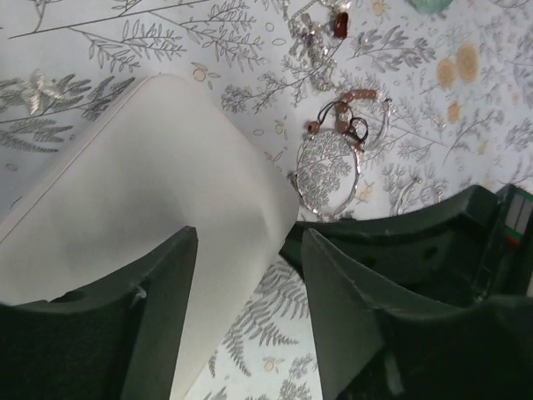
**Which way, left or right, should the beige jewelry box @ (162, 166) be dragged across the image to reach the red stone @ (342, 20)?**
right

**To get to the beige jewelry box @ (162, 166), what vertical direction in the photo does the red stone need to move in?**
down

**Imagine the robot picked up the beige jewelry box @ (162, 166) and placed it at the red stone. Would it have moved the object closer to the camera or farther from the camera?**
farther

